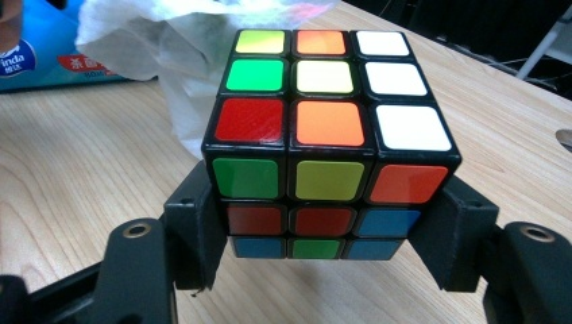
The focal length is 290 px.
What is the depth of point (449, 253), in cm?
7.1
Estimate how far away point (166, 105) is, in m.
0.24
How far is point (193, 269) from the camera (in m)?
0.07
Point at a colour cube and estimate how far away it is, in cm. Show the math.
Pixel: (332, 157)
Edges: (204, 142), (455, 146)
Span in pixels = sqrt((455 - 204)**2 + (146 - 142)**2) = 251 px
Actual span ~ 5.6 cm
Distance = focal length * actual span / span in pixels = 290 * 5.6 / 251 = 6.5 cm
